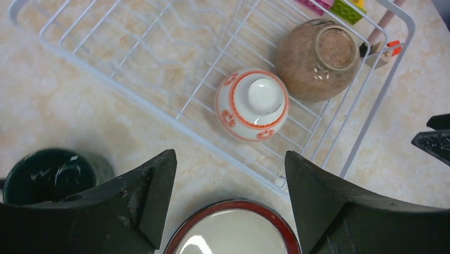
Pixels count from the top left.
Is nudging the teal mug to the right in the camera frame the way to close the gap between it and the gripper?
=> yes
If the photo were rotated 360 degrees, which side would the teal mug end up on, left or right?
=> left
